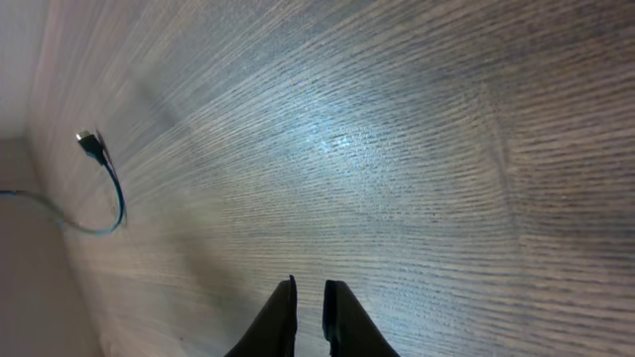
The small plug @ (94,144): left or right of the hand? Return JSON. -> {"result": "left"}
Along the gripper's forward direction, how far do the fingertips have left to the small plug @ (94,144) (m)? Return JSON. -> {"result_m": 0.329}
